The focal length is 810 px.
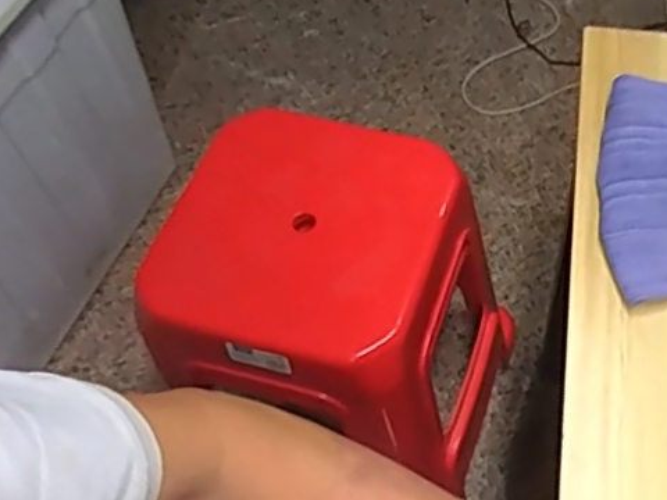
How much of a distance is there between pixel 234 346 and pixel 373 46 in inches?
42.02

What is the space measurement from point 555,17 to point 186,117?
2.674ft

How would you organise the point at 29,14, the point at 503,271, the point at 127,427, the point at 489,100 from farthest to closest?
the point at 489,100 > the point at 503,271 > the point at 29,14 > the point at 127,427

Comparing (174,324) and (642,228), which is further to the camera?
(174,324)

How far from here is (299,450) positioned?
1.561 ft

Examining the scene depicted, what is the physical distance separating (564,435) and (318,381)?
0.35m

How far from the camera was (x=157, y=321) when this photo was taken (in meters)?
0.88

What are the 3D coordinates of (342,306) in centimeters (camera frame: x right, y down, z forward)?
(1.2, 5.8, 85.7)

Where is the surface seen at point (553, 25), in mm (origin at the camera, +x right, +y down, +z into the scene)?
(484, -497, 1732)

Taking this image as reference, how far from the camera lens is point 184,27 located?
1.91 metres

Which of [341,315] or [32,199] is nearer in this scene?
[341,315]

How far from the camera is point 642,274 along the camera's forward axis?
2.006 ft

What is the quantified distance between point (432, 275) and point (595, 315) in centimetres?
30.6

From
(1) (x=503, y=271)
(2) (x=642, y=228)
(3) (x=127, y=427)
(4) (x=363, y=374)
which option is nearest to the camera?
(3) (x=127, y=427)

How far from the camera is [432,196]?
35.68 inches

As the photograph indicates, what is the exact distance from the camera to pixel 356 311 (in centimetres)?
85.3

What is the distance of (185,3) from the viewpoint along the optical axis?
6.283ft

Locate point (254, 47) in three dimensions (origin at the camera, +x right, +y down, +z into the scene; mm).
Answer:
(-163, -437, 1804)

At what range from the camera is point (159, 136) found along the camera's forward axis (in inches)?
55.08

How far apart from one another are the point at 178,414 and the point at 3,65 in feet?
2.71

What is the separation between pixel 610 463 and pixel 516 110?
1177mm

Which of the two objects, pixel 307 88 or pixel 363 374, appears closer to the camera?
pixel 363 374

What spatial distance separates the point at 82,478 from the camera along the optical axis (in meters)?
0.37
